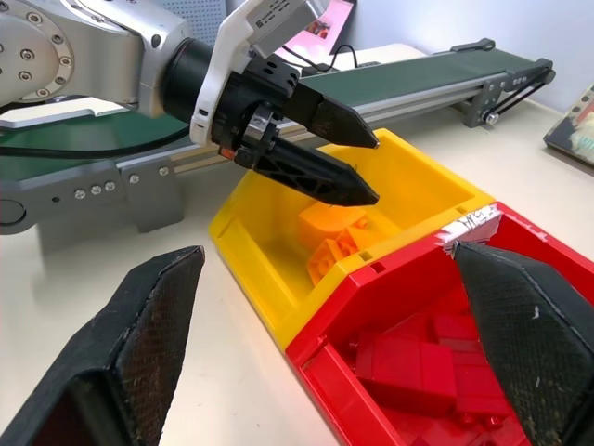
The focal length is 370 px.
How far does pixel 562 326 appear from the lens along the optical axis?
0.204 ft

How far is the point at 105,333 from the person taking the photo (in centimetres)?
6.2

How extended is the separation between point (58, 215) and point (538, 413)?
0.300 metres

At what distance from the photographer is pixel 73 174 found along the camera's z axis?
26.3 cm

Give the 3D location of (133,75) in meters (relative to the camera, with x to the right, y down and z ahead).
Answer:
(-0.092, -0.085, 0.210)

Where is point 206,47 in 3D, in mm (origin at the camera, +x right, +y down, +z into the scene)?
(-50, -103, 213)

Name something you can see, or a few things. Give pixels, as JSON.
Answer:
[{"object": "red bin", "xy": [390, 306]}]

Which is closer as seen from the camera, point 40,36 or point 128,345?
point 128,345

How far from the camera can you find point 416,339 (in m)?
0.250

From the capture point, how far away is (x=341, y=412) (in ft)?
0.617

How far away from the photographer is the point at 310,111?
0.835 ft

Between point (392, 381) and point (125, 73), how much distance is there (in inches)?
9.09

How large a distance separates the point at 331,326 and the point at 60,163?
0.231m

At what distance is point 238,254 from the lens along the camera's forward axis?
269 millimetres

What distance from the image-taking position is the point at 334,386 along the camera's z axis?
0.192 meters

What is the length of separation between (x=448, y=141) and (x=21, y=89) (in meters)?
0.455

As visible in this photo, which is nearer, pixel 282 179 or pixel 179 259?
pixel 179 259

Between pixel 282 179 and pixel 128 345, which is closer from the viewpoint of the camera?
pixel 128 345
